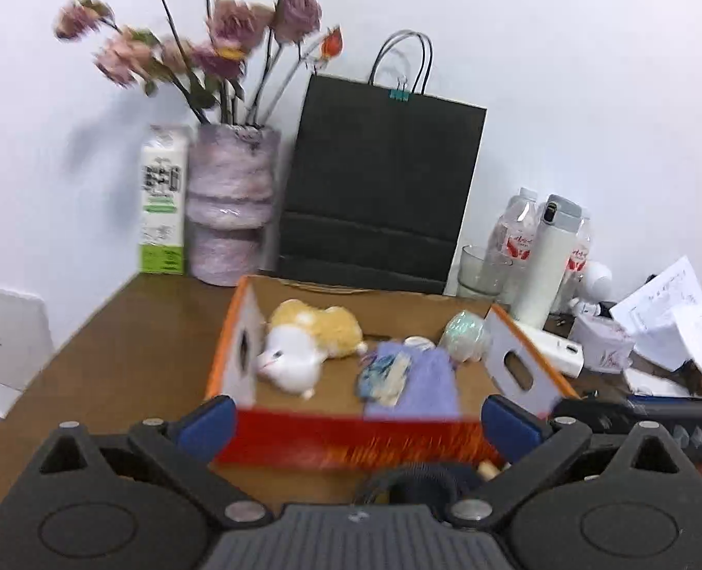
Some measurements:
From where the picture was taken, the point at (156, 491) is about 5.8 centimetres away.
From where the picture was taken, the point at (294, 489) is about 27.0 centimetres away.
From where the picture was taken, the point at (172, 432) is about 9.7 centimetres away.
From where the picture was taken, the point at (166, 217) is about 54.1 centimetres away.
